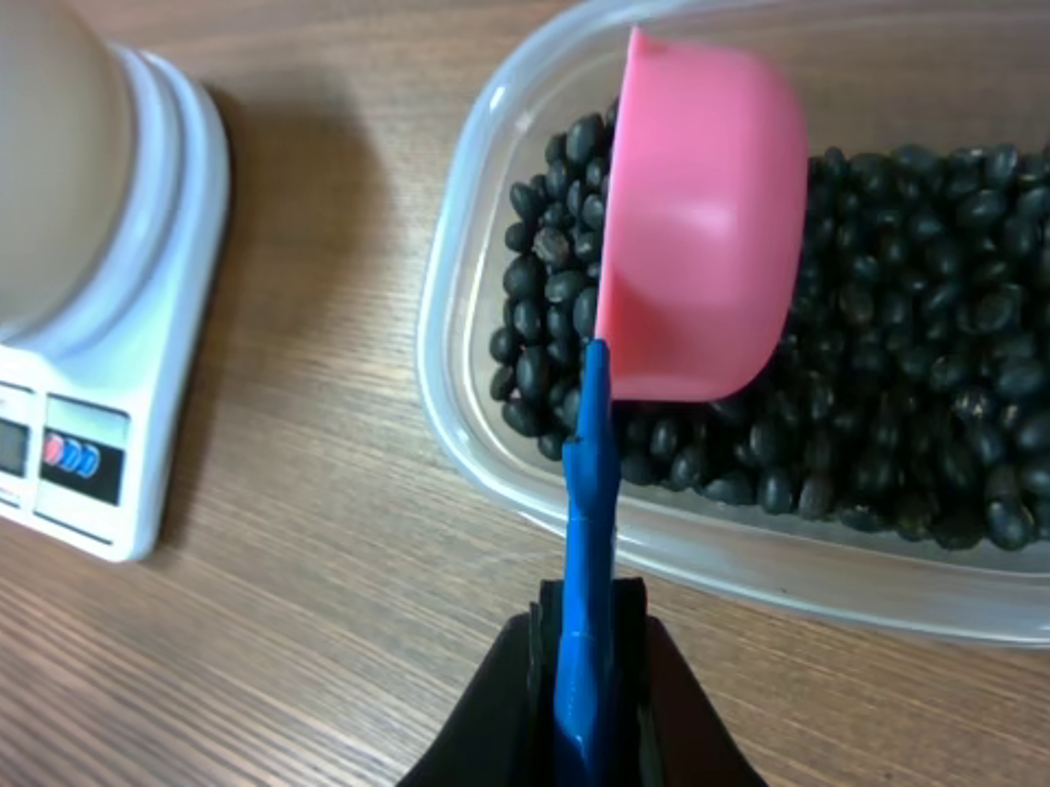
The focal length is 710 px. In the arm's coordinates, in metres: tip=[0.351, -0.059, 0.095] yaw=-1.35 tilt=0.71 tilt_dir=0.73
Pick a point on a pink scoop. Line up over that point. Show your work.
Pink scoop: pixel (707, 195)
Where the gripper would land: (747, 585)
Offset right in the image ≈ 0.013 m (measured in the arm's xy plane; from this camera angle, the point appears left of the landing spot)
Offset up in the image ≈ 0.072 m
Image right, in the arm's axes = (cos(yaw), sin(yaw)) = (cos(-1.35), sin(-1.35)) = (0.219, -0.976)
Image up, in the arm's axes = (-sin(yaw), cos(yaw)) = (0.976, 0.219)
Move = offset right · image right + offset up · image up = 0.013 · (0.219, -0.976) + 0.072 · (0.976, 0.219) = (0.073, 0.003) m
Goal = tip + move = (0.351, -0.059) + (0.073, 0.003) = (0.424, -0.056) m
Length of the move = √(0.073² + 0.003²) = 0.073 m
Lined up before moving (within 0.02 m)? 0.073 ≥ 0.02, so no
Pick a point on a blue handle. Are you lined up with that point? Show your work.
Blue handle: pixel (589, 455)
Where the gripper would land: (747, 585)
Offset right in the image ≈ 0.004 m
Offset up in the image ≈ 0.026 m
Image right, in the arm's axes = (cos(yaw), sin(yaw)) = (cos(-1.35), sin(-1.35)) = (0.219, -0.976)
Image up, in the arm's axes = (-sin(yaw), cos(yaw)) = (0.976, 0.219)
Move = offset right · image right + offset up · image up = 0.004 · (0.219, -0.976) + 0.026 · (0.976, 0.219) = (0.026, 0.002) m
Goal = tip + move = (0.351, -0.059) + (0.026, 0.002) = (0.377, -0.057) m
Length of the move = √(0.026² + 0.002²) = 0.026 m
Lined up (within 0.02 m)? 0.026 ≥ 0.02, so no
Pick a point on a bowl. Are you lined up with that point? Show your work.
Bowl: pixel (943, 75)
Where the gripper would land: (747, 585)
Offset right in the image ≈ 0.059 m
Offset up in the image ≈ 0.138 m
Image right, in the arm's axes = (cos(yaw), sin(yaw)) = (cos(-1.35), sin(-1.35)) = (0.219, -0.976)
Image up, in the arm's axes = (-sin(yaw), cos(yaw)) = (0.976, 0.219)
Move = offset right · image right + offset up · image up = 0.059 · (0.219, -0.976) + 0.138 · (0.976, 0.219) = (0.148, -0.027) m
Goal = tip + move = (0.351, -0.059) + (0.148, -0.027) = (0.499, -0.086) m
Length of the move = √(0.148² + (-0.027)²) = 0.150 m
Lined up (within 0.02 m)? 0.150 ≥ 0.02, so no
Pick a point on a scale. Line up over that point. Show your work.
Scale: pixel (68, 392)
Where the gripper would land: (747, 585)
Offset right in the image ≈ -0.287 m
Offset up in the image ≈ 0.069 m
Image right, in the arm's axes = (cos(yaw), sin(yaw)) = (cos(-1.35), sin(-1.35)) = (0.219, -0.976)
Image up, in the arm's axes = (-sin(yaw), cos(yaw)) = (0.976, 0.219)
Move = offset right · image right + offset up · image up = -0.287 · (0.219, -0.976) + 0.069 · (0.976, 0.219) = (0.004, 0.295) m
Goal = tip + move = (0.351, -0.059) + (0.004, 0.295) = (0.355, 0.236) m
Length of the move = √(0.004² + 0.295²) = 0.295 m
Lined up before moving (within 0.02 m)? 0.295 ≥ 0.02, so no
